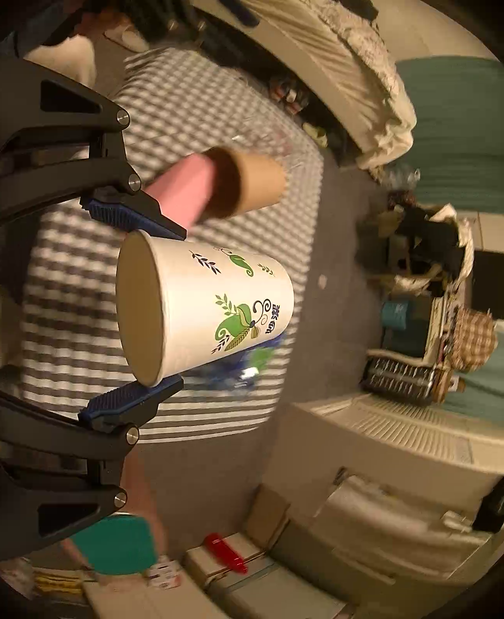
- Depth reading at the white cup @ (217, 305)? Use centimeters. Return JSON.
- {"value_cm": 9.0}
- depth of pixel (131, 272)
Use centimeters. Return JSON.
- {"value_cm": 8.8}
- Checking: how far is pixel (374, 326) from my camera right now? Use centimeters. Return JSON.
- {"value_cm": 210.1}
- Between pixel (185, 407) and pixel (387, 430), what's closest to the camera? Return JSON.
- {"value": "pixel (185, 407)"}
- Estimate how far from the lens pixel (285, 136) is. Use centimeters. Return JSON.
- {"value_cm": 35.8}
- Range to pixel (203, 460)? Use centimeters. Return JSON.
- {"value_cm": 97.8}
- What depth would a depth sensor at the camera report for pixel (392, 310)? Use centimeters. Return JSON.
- {"value_cm": 209.7}
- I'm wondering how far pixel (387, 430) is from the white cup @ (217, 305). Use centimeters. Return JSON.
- {"value_cm": 160.9}
